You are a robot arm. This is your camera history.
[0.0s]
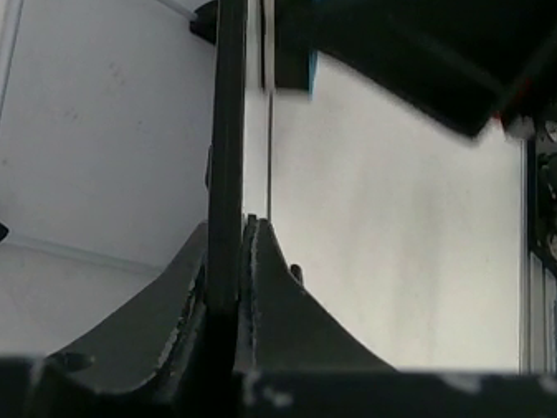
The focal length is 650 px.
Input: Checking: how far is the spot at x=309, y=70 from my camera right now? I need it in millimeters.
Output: Approximately 244mm
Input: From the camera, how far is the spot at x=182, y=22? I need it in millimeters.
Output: Approximately 354mm
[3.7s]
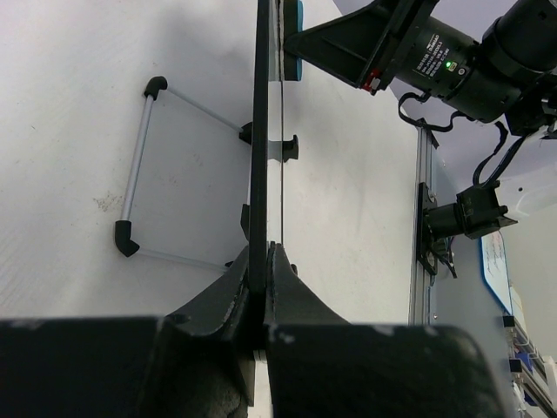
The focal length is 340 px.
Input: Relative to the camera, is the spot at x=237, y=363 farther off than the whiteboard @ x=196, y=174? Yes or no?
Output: No
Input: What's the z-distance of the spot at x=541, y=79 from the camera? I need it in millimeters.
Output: Approximately 290mm
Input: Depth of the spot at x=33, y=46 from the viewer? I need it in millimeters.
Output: Approximately 236mm
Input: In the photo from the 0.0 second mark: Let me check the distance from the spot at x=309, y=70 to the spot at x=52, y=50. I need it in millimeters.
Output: Approximately 123mm
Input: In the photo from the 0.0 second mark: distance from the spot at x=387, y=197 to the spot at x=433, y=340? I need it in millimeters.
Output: Approximately 103mm
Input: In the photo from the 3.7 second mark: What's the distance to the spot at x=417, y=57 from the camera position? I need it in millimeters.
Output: Approximately 293mm
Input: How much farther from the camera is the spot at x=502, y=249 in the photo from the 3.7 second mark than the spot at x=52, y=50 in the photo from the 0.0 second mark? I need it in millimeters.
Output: 823mm
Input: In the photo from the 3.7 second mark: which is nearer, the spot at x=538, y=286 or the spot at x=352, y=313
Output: The spot at x=352, y=313
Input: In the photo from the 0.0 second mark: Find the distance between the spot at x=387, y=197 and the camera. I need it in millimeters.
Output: Approximately 462mm
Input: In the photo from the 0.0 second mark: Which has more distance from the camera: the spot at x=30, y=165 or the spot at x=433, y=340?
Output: The spot at x=433, y=340
